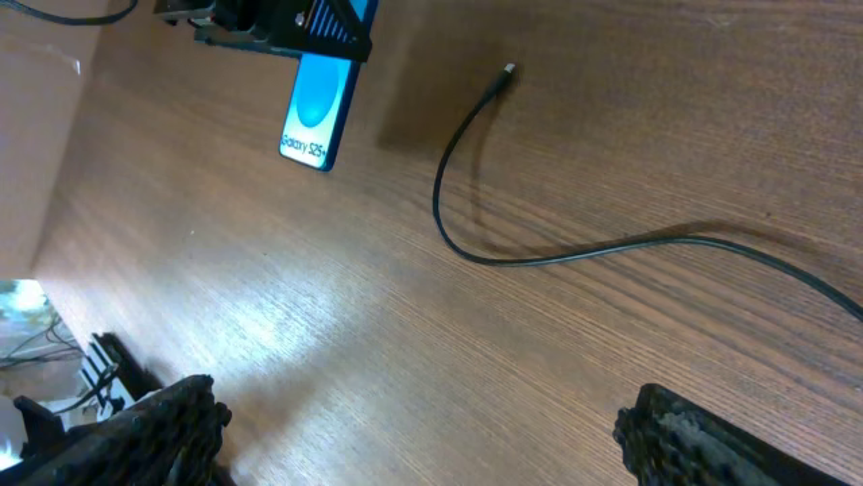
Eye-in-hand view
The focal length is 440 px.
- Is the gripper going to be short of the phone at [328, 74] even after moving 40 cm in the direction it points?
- No
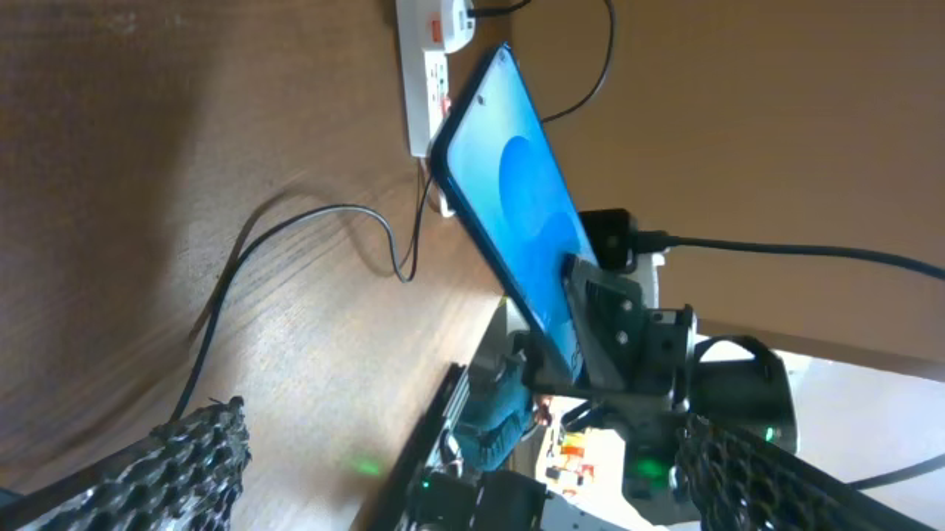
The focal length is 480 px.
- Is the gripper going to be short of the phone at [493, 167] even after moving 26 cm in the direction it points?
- No
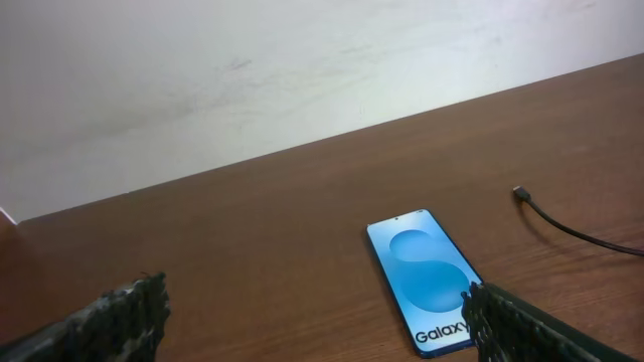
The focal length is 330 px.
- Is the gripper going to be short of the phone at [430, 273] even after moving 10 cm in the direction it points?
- Yes
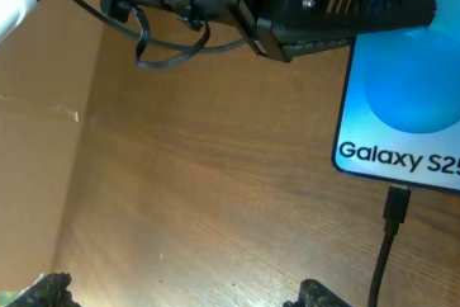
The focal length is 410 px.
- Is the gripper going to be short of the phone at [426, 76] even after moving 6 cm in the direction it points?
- Yes
